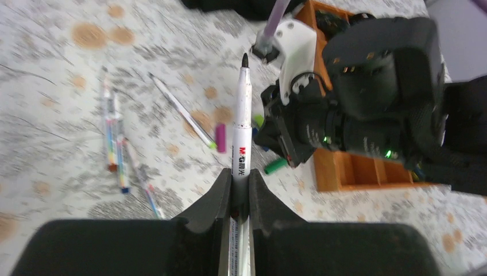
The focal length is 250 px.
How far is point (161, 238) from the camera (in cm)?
3.2
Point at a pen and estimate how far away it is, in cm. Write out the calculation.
Position in the image: (200, 131)
Opposite edges: (149, 73), (215, 148)
Size in the image = √((215 − 149)² + (148 − 73)²) = 100 px
Physical size ≈ 13.9 cm
Depth = focal length × physical size ÷ size in the image = 250 × 13.9 ÷ 100 = 34.8 cm
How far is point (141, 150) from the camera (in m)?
0.315
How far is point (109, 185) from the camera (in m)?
0.292
